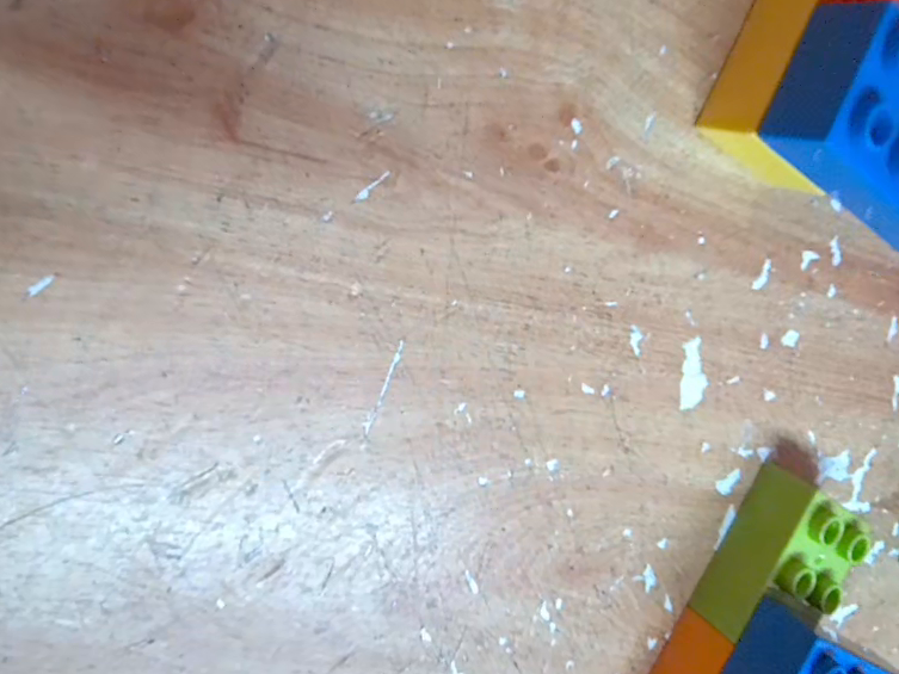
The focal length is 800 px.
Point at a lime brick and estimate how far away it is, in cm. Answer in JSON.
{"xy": [798, 539], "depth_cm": 22.9}
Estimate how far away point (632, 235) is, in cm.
20.3
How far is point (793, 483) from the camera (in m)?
0.234
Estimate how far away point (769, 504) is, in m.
0.236
